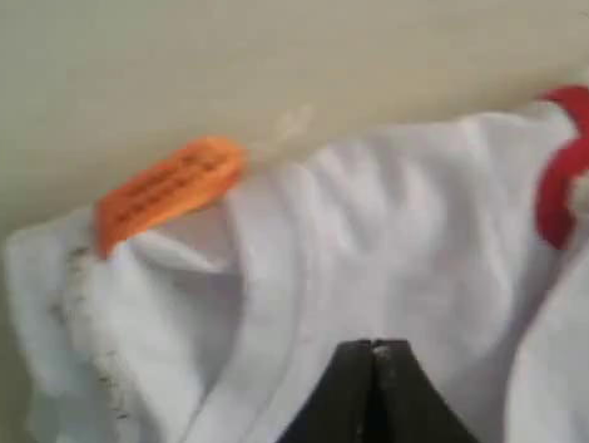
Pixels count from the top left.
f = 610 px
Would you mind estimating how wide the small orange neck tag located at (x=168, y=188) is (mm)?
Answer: 17 mm
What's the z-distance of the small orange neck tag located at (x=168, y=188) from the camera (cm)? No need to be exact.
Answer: 18 cm
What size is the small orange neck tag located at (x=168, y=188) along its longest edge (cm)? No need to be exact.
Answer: 5 cm
